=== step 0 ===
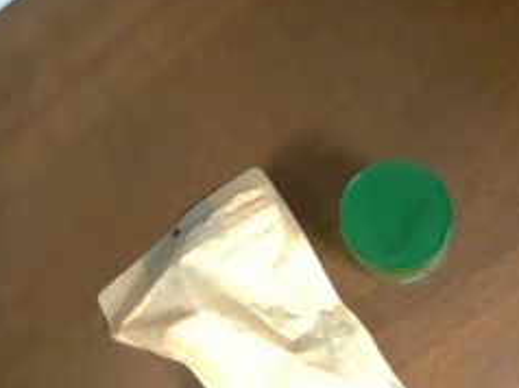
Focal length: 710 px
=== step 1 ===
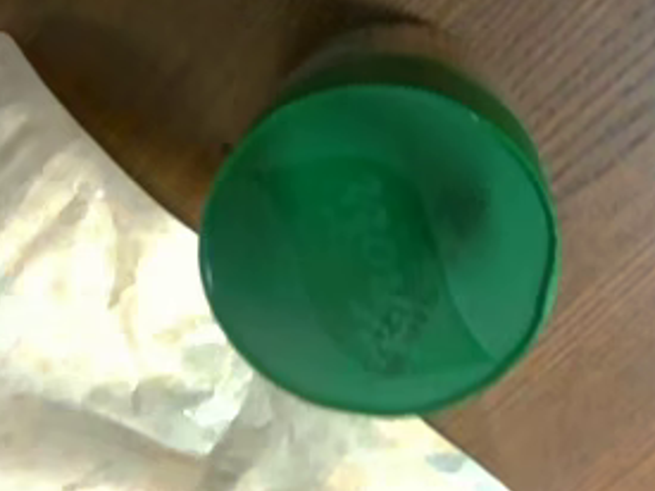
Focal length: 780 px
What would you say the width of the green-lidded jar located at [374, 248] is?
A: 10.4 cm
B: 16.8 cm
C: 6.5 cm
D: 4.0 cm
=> C
